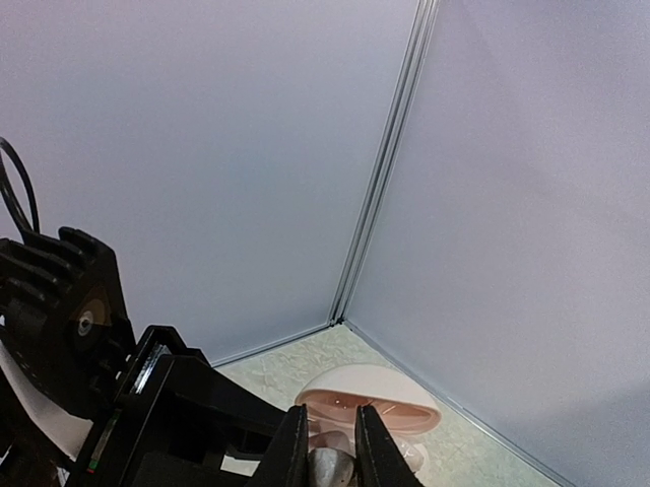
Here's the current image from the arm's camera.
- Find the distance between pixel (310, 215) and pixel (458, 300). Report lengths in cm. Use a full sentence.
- Pixel (458, 300) lies at a distance from pixel (310, 215) of about 35.6 cm.
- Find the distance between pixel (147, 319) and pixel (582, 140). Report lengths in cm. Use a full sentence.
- Pixel (582, 140) lies at a distance from pixel (147, 319) of about 81.3 cm.
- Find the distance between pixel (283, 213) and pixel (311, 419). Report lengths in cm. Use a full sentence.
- Pixel (311, 419) lies at a distance from pixel (283, 213) of about 57.1 cm.
